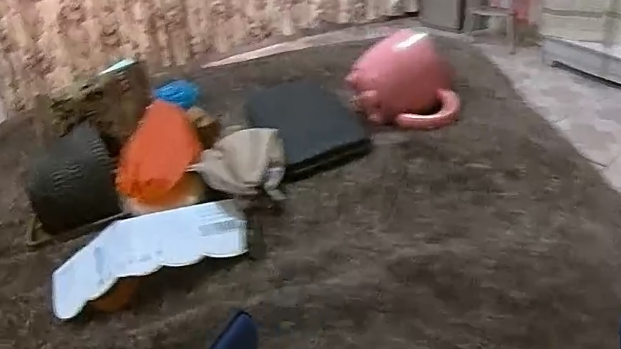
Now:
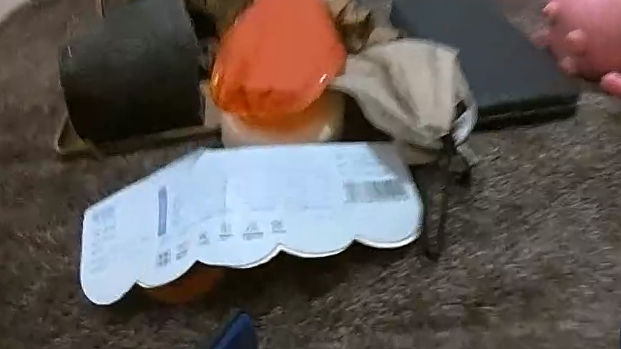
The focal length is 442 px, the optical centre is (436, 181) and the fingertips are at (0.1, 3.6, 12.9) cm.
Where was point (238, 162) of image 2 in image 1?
[137, 223]
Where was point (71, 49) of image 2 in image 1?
[31, 173]
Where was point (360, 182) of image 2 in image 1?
[209, 224]
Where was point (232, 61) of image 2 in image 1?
[130, 166]
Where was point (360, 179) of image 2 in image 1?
[210, 222]
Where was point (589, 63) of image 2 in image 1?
[387, 111]
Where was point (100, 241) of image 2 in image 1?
[64, 285]
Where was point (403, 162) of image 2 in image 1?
[238, 208]
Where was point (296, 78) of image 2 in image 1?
[167, 169]
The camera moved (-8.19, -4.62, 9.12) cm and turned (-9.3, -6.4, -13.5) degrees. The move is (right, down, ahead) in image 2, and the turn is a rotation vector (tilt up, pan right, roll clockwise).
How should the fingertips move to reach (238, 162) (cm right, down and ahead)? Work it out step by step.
Same point in image 1: (137, 223)
Lens distortion: too large to triangulate
Estimated depth ~ 15.5 cm
Right of the camera ~ -7.5 cm
Down from the camera ~ -0.7 cm
From the fingertips = (right, down, depth) - fingertips = (-7.5, -0.7, 15.5) - (0.1, 3.6, 12.9) = (-7.6, -4.3, 2.6) cm
Between the fingers? no
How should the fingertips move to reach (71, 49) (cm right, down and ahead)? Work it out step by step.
Same point in image 1: (31, 173)
Lens distortion: too large to triangulate
Estimated depth ~ 15.3 cm
Right of the camera ~ -17.8 cm
Down from the camera ~ -6.4 cm
From the fingertips = (right, down, depth) - fingertips = (-17.8, -6.4, 15.3) - (0.1, 3.6, 12.9) = (-17.9, -10.0, 2.4) cm
Between the fingers? no
